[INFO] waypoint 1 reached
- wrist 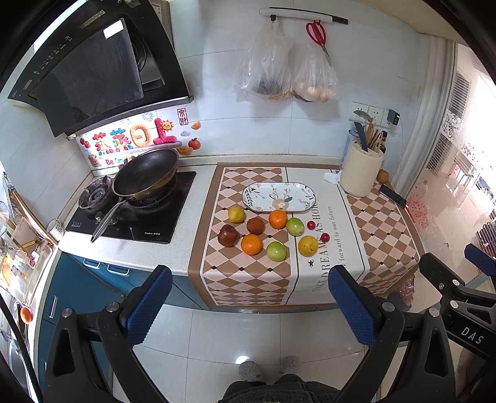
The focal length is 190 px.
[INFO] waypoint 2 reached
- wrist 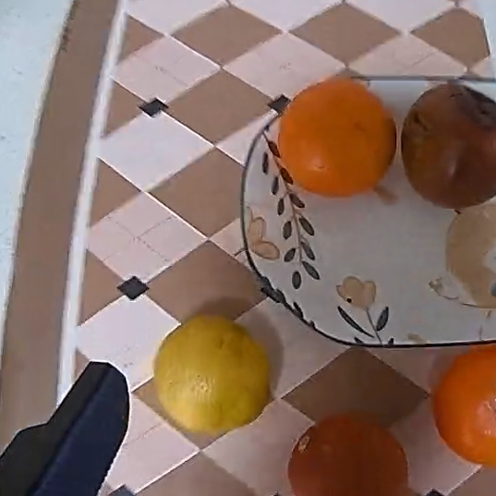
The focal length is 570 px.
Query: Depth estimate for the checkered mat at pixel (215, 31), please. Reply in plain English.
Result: The depth of the checkered mat at pixel (215, 31) is 380mm.
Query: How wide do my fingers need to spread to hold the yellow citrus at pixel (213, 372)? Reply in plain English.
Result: The yellow citrus at pixel (213, 372) measures 58mm across.
